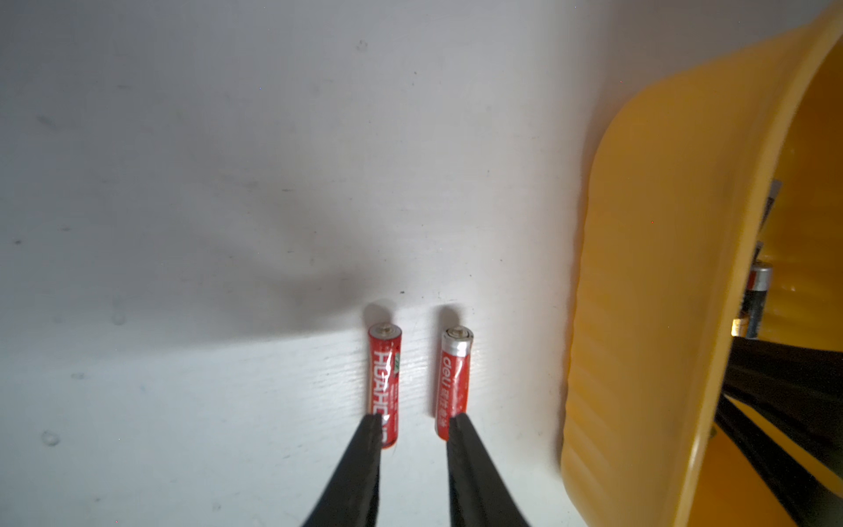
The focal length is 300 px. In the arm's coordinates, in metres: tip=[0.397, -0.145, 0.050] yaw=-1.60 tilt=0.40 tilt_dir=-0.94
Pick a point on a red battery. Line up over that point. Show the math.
Red battery: at (384, 333)
Going straight down, the gripper lands at: (399, 382)
Gap right in the picture ~ -0.005 m
Gap up in the picture ~ 0.019 m
Picture right, in the arm's axes = (cos(yaw), sin(yaw)) = (cos(-1.60), sin(-1.60)) = (-0.029, -1.000)
Picture up, in the arm's axes = (-sin(yaw), cos(yaw)) = (1.000, -0.029)
Move = gap right * picture right + gap up * picture up = -0.005 * (-0.029, -1.000) + 0.019 * (1.000, -0.029) = (0.019, 0.004) m
Goal = tip + move = (0.397, -0.145) + (0.019, 0.004) = (0.416, -0.141) m
Distance to move = sqrt(0.019**2 + 0.004**2) = 0.019 m
Lined up already (within 0.02 m)? 0.019 < 0.02, so yes
